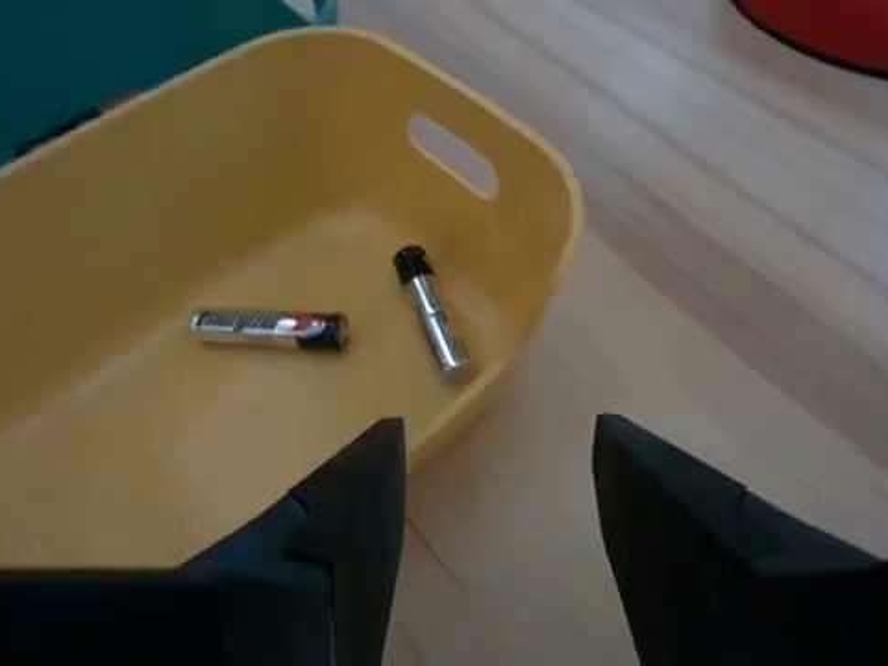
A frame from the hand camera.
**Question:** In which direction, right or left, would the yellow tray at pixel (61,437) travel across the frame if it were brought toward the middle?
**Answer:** right

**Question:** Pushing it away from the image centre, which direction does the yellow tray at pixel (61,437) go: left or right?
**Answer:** left

